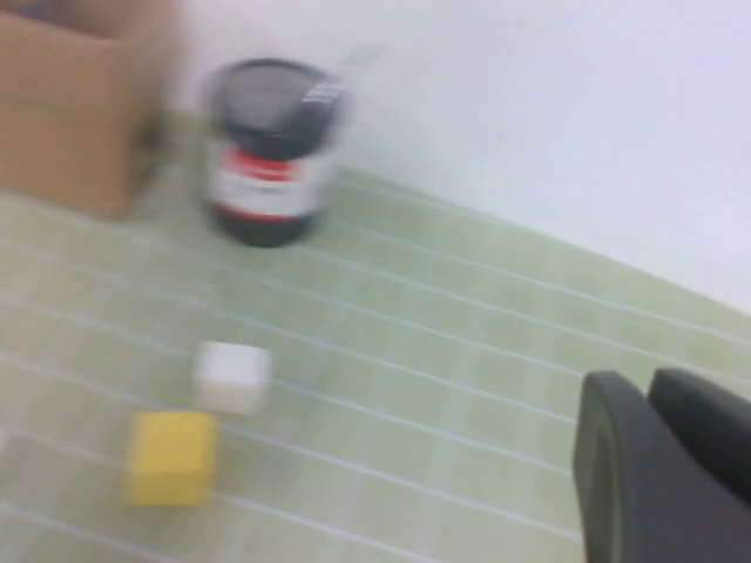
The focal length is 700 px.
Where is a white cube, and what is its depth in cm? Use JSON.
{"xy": [232, 375], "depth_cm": 38.8}
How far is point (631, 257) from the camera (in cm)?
54.5
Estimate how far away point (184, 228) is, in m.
0.516
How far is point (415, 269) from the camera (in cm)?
52.1
